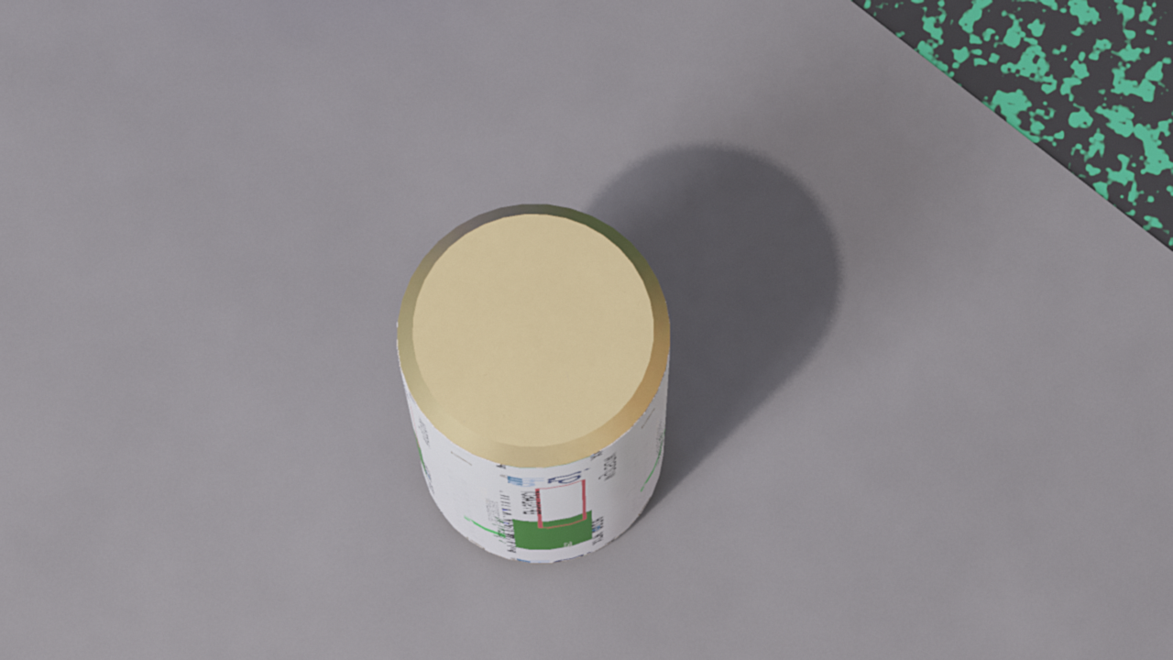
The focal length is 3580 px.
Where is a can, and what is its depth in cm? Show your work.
Pixel: (536, 379)
Edges: (404, 383), (667, 383)
Size in pixels = 667 - 404 = 263 px
Physical size ≈ 6.3 cm
Depth = focal length * physical size / size in pixels = 3580 * 6.3 / 263 = 85.8 cm
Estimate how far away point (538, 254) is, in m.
0.866
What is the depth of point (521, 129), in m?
1.003
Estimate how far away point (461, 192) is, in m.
0.998
